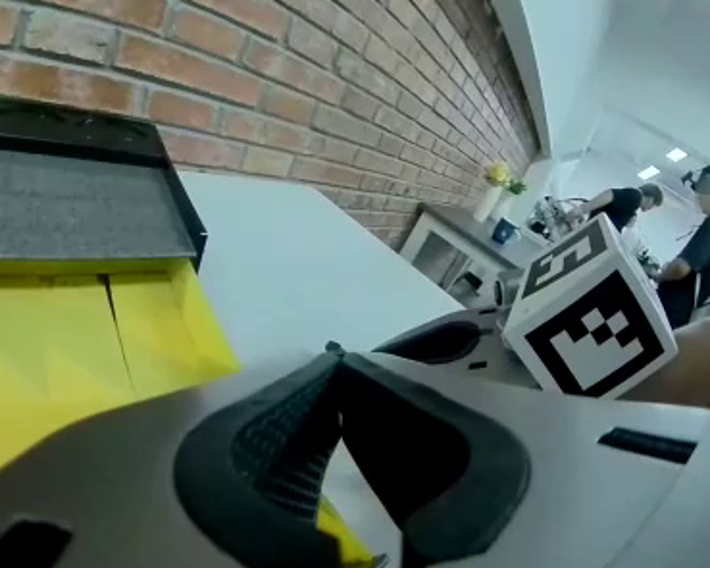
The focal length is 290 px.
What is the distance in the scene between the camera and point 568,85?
1.288 metres

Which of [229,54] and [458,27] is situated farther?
[458,27]

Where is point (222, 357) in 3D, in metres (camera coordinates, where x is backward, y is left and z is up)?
(-0.166, 0.077, -0.046)

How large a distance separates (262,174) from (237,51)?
23.3 centimetres

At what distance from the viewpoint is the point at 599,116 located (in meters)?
2.032

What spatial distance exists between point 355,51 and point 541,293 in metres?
0.563

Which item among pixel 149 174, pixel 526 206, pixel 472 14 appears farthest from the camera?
pixel 526 206

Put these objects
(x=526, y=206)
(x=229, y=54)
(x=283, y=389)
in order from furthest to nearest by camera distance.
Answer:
1. (x=526, y=206)
2. (x=229, y=54)
3. (x=283, y=389)

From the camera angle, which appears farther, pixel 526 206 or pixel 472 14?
pixel 526 206

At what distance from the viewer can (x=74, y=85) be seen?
0.207 meters

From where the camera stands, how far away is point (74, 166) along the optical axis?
168 mm

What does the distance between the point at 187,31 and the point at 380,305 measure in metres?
0.446

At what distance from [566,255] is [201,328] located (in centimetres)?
22.1

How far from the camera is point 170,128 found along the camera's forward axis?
0.335 metres

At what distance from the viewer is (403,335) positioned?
24.2 centimetres

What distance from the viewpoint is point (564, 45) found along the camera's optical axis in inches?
34.83

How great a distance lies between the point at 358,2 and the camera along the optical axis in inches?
14.82

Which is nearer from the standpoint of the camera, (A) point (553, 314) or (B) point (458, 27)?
(A) point (553, 314)

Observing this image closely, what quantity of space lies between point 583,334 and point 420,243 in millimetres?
1070

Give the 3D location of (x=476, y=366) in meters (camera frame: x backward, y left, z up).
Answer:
(-0.174, -0.072, -0.052)

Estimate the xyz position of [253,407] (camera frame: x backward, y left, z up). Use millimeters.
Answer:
(-70, 25, -32)

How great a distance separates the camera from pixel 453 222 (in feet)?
3.428

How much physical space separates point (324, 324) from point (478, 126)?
3.777ft
